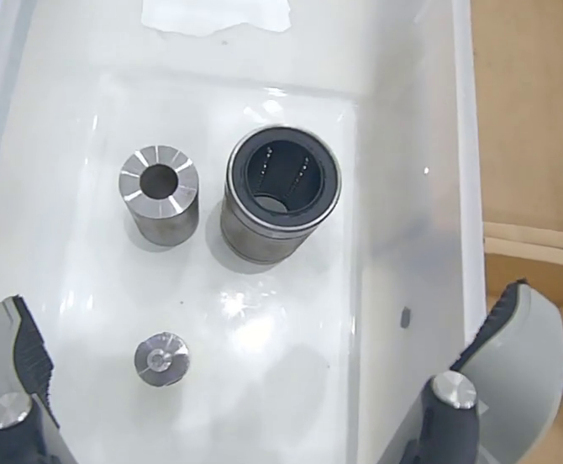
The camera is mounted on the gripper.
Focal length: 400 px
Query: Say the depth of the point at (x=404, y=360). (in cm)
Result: It's about 19 cm away.
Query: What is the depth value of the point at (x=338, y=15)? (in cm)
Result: Close to 22 cm.
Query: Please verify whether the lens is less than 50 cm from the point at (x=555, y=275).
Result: Yes.
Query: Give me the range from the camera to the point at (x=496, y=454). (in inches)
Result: Estimated at 3 in.
